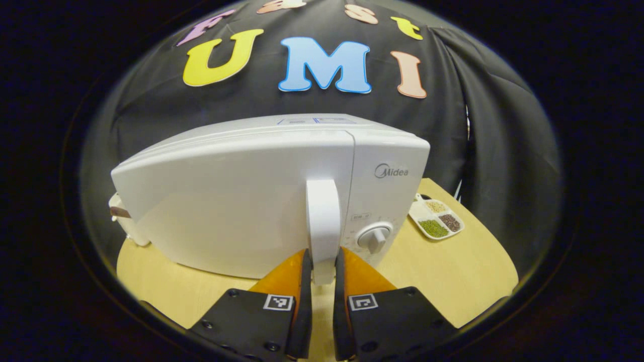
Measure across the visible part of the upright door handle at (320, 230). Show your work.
Physical size: about 2.0 cm
Edges: (309, 231), (340, 229)
Size in the image = sqrt((340 - 309)^2 + (231 - 229)^2) = 31 px
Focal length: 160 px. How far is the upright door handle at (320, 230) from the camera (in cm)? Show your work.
Distance from the camera = focal length * physical size / size in the image = 160 * 2.0 / 31 = 10.3 cm
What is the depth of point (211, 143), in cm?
10.4
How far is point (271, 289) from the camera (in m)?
0.076
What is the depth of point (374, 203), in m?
0.140
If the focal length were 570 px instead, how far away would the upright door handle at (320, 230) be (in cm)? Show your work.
Distance from the camera = focal length * physical size / size in the image = 570 * 2.0 / 31 = 36.8 cm
